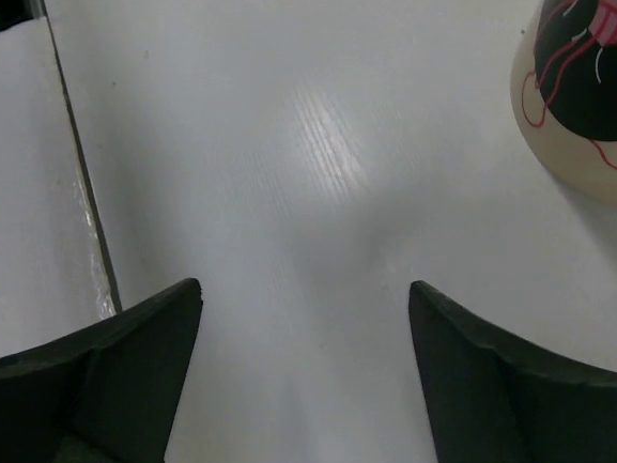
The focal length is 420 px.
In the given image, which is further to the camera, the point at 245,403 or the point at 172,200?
the point at 172,200

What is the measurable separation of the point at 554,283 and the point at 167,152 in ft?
1.041

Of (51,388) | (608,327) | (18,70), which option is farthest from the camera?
(18,70)

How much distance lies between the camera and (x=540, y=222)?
0.293 meters

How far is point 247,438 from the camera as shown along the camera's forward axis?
0.952 ft

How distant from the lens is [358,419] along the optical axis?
28.1cm

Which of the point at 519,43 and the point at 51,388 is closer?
the point at 51,388

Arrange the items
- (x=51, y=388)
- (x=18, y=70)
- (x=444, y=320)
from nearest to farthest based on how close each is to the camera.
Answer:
(x=51, y=388)
(x=444, y=320)
(x=18, y=70)

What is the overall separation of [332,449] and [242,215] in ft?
0.597

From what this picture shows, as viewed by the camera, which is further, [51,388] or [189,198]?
[189,198]

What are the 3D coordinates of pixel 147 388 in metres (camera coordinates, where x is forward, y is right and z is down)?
(0.103, -0.040, 0.039)

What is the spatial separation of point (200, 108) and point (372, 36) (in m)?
0.160

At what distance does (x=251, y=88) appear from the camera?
363 millimetres

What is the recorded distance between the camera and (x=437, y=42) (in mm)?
345

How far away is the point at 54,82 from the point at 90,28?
0.065m

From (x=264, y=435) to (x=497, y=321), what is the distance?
17.9 cm

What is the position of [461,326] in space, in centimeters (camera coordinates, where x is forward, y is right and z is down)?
(9.7, 3.6, 2.2)

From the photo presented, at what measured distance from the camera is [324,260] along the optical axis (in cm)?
31.3

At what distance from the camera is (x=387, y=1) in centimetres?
36.3

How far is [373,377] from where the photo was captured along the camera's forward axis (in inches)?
11.26

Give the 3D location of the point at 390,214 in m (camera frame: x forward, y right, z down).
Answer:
(0.314, 0.062, -0.013)

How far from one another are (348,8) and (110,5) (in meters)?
0.236

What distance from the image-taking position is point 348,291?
30.5 cm
